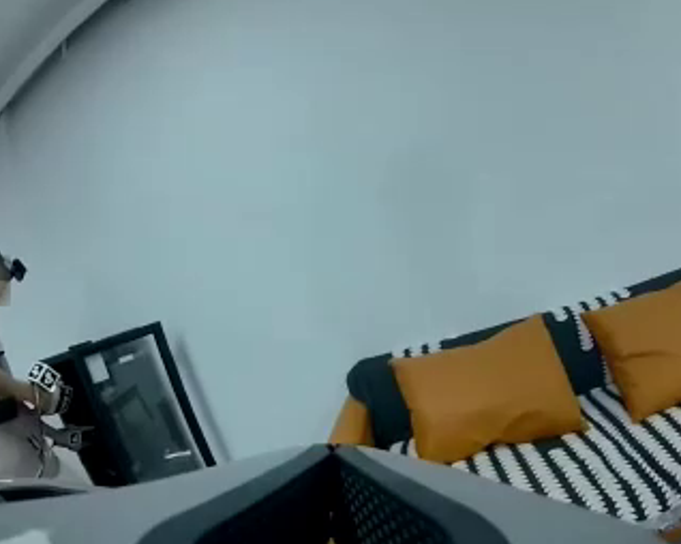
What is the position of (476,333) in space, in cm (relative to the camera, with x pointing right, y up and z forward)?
(48.3, -21.2, 108.2)

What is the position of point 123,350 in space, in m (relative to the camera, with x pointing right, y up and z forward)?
(-0.892, -0.307, 1.156)

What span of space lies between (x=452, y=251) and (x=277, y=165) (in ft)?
2.357

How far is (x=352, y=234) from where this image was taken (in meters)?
1.165

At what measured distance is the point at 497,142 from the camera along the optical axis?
1.013 meters

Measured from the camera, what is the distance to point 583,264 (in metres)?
0.986

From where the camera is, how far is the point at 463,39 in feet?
3.255

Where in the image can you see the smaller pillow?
[673, 343]

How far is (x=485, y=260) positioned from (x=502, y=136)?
0.433m

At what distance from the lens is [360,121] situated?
1111mm

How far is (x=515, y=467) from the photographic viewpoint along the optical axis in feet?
2.341

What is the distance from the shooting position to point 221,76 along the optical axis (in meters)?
1.209

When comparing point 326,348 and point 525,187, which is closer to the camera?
point 525,187

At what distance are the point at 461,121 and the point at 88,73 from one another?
1.894 m

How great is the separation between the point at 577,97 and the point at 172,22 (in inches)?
67.81

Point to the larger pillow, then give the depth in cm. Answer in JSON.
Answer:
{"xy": [485, 390], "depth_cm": 84.4}

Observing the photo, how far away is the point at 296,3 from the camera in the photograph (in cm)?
110.6

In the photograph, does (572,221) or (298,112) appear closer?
(572,221)
